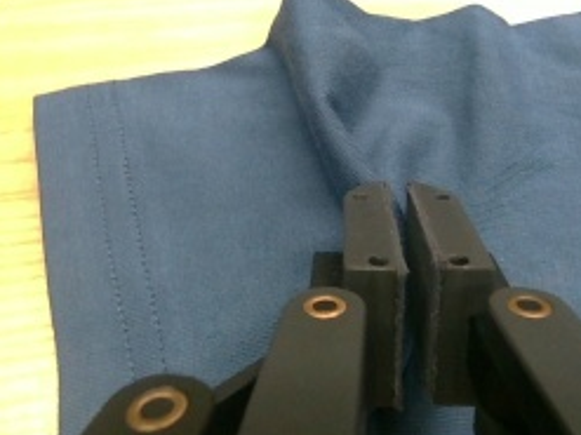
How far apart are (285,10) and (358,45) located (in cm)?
2.4

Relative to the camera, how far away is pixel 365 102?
0.12 m

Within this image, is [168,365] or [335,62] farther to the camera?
[335,62]

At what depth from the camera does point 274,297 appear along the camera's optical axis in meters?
0.10

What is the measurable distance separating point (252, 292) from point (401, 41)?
0.09 metres

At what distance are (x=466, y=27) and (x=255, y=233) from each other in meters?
0.09

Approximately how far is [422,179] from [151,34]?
0.10m

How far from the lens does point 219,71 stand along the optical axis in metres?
0.14

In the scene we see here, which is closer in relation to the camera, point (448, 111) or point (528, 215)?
point (528, 215)

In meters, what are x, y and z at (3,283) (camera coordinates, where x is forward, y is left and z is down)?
(0.123, 0.064, 0.015)

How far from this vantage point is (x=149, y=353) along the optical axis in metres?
0.09

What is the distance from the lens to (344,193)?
103 mm

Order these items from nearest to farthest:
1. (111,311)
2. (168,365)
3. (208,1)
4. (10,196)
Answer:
(168,365), (111,311), (10,196), (208,1)

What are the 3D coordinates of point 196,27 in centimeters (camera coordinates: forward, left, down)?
(15.8, 2.8, -5.8)

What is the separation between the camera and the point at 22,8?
6.69 inches

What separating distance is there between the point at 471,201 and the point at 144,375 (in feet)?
0.23

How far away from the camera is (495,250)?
96mm

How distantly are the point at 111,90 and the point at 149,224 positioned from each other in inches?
2.33

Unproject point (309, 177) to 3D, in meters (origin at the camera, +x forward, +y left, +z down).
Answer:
(0.110, -0.004, -0.009)

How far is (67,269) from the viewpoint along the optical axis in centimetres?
12.1

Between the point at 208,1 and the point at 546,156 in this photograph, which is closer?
the point at 546,156

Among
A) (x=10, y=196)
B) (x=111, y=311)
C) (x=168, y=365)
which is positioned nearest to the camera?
(x=168, y=365)

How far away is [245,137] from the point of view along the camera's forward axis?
0.393 feet
